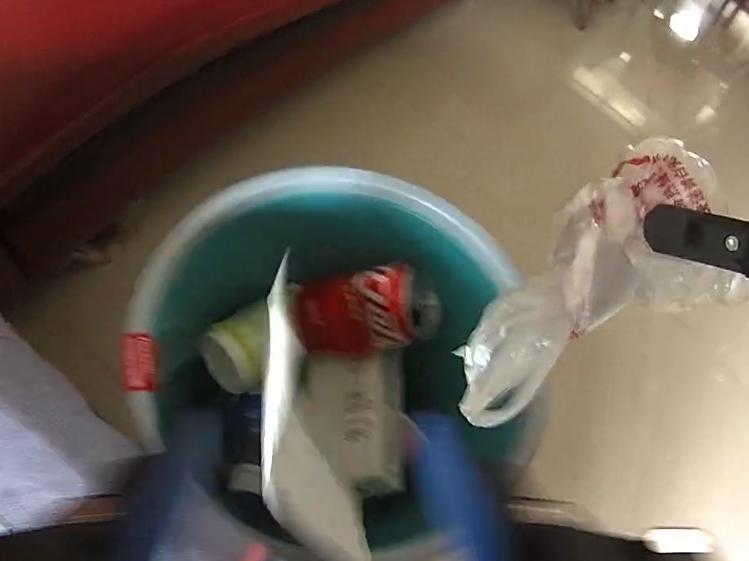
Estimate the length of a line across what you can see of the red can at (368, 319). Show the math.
Physical span: about 5.6 cm
Edge pixels: (358, 273), (376, 351)
Span in pixels = sqrt((376 - 358)^2 + (351 - 273)^2) = 80 px
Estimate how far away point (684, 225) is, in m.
0.135
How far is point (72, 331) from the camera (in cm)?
65.5
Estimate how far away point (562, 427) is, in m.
0.705
